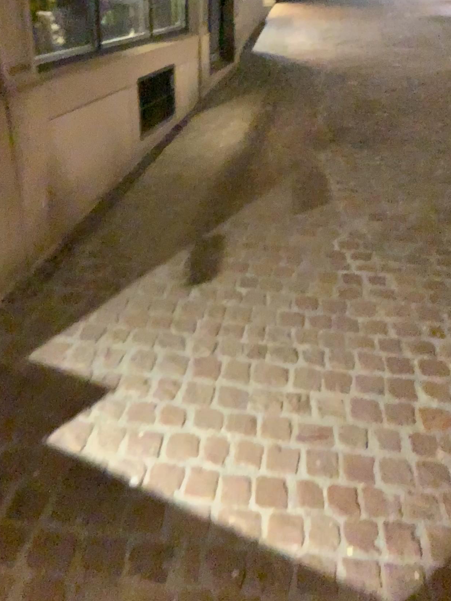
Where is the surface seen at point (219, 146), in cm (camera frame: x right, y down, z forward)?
(-4, -99, 372)

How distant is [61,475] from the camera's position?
151 cm

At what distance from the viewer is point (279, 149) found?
371cm

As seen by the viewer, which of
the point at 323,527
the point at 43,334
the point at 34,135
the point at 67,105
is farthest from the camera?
the point at 67,105

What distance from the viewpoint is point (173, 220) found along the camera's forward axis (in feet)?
9.21

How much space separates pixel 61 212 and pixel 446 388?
1706 millimetres

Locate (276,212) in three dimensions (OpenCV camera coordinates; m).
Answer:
(0.26, -0.45, 2.92)

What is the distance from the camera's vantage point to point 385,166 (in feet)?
11.5

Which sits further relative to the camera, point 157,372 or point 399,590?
point 157,372

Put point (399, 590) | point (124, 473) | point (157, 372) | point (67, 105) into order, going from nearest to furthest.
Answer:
point (399, 590) → point (124, 473) → point (157, 372) → point (67, 105)

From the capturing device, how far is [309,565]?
52.1 inches

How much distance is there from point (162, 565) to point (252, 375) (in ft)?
2.27

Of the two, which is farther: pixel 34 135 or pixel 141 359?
pixel 34 135

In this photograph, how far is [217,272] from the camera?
7.86 ft

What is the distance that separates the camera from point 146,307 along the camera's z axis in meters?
2.16

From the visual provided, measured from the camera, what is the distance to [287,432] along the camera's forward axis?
1.66 metres

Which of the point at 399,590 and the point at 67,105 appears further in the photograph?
the point at 67,105

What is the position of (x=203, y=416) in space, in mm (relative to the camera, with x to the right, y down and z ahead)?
(-64, 337, 1705)

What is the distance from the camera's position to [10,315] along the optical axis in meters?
2.08

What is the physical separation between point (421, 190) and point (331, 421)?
1.95 m

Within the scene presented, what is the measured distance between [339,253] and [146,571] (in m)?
1.65

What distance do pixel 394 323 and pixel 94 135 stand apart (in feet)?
5.40

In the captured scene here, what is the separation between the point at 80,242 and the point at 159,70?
1.56 m
